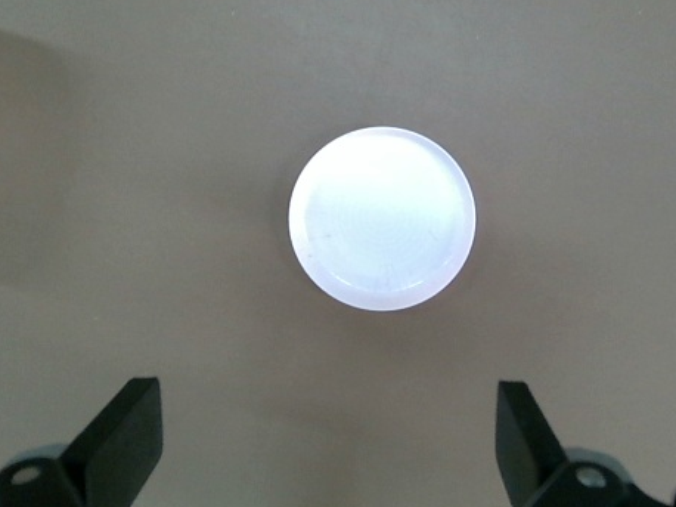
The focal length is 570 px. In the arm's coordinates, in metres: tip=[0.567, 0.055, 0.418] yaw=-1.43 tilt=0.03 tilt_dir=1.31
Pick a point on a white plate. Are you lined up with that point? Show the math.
White plate: at (380, 218)
Going straight down, the gripper lands at: (368, 203)
Gap right in the image: about 0.012 m
Gap up in the image: about -0.016 m
Image right, in the arm's axes = (cos(yaw), sin(yaw)) = (cos(-1.43), sin(-1.43)) = (0.140, -0.990)
Image up, in the arm's axes = (-sin(yaw), cos(yaw)) = (0.990, 0.140)
Move = gap right * image right + gap up * image up = 0.012 * (0.140, -0.990) + (-0.016) * (0.990, 0.140) = (-0.014, -0.014) m
Goal = tip + move = (0.567, 0.055) + (-0.014, -0.014) = (0.553, 0.041) m
Length of the move = sqrt((-0.014)^2 + (-0.014)^2) = 0.01980 m
Lined up (within 0.02 m)? 0.01980 < 0.02, so yes
